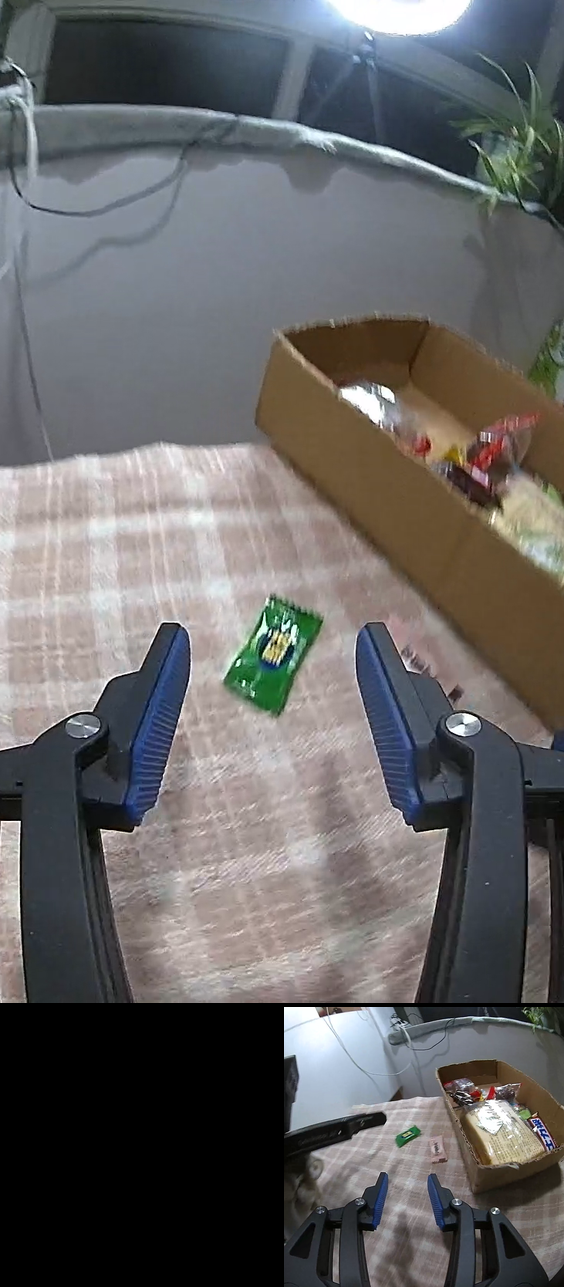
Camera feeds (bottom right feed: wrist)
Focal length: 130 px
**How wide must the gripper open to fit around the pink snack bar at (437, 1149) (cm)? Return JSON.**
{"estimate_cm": 2.0}

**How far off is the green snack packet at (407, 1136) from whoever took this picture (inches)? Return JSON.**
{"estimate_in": 8.9}

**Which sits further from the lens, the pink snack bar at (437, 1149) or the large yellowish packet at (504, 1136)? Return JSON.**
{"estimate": "pink snack bar"}

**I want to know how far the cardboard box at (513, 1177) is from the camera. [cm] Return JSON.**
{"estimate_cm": 9.4}

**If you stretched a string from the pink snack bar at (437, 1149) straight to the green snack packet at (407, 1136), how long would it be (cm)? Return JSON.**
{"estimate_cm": 6.1}

